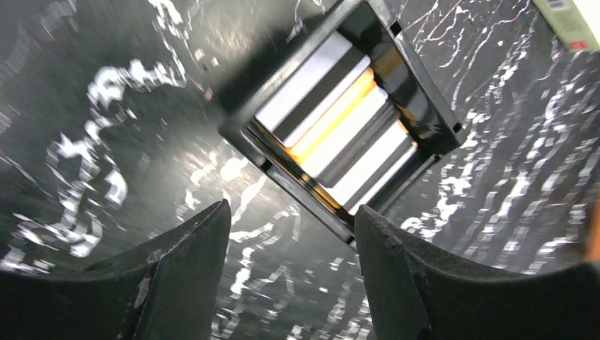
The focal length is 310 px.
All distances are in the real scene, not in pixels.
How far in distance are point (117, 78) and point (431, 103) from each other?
21.5 cm

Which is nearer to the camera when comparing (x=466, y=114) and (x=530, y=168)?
(x=466, y=114)

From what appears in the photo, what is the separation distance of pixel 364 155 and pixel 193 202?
0.484 ft

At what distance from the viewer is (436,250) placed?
0.292 feet

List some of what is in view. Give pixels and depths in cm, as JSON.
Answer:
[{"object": "tray", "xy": [417, 85], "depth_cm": 20.0}]

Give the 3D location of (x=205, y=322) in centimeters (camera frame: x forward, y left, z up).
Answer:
(11.2, 3.3, -5.5)

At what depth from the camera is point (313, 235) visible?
0.310 meters

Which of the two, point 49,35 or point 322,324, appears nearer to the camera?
point 49,35

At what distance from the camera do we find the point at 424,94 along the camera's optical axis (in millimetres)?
203

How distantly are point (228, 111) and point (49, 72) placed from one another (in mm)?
117

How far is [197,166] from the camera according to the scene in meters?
0.247

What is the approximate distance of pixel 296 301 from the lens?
33.4cm

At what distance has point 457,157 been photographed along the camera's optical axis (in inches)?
13.37

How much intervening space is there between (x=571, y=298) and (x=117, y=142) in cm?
24.9

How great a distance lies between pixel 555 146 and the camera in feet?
1.280

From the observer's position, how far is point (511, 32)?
30.4 centimetres

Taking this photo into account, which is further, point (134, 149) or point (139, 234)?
point (139, 234)

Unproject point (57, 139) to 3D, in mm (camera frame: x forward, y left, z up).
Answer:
(209, 164, 23)
